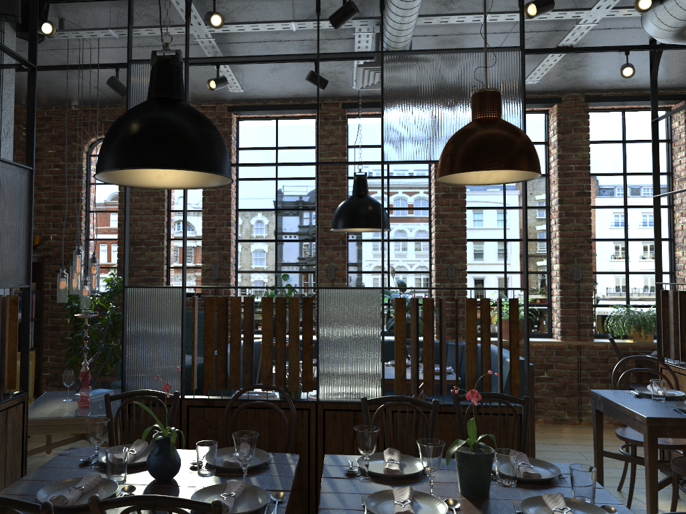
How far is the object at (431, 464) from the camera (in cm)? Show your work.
Opposite edges: (419, 439), (432, 493)
True size ~ 19.7 cm
Size in the image = sqrt((432 - 419)**2 + (493 - 439)**2) = 56 px
Focal length ~ 590 px
Depth = focal length * true size / size in the image = 590 * 19.7 / 56 = 207.6 cm
